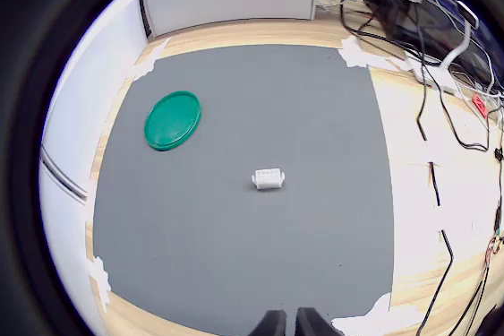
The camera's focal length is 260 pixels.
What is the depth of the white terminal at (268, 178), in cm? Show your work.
True size ≈ 3.0 cm
Edges: (252, 180), (284, 177)
Size in pixels = √((284 − 252)² + (180 − 177)²) = 32 px
Depth = focal length × true size / size in pixels = 260 × 3.0 / 32 = 24.4 cm
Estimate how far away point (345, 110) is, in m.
0.291
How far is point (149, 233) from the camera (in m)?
0.234
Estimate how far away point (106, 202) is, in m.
0.244
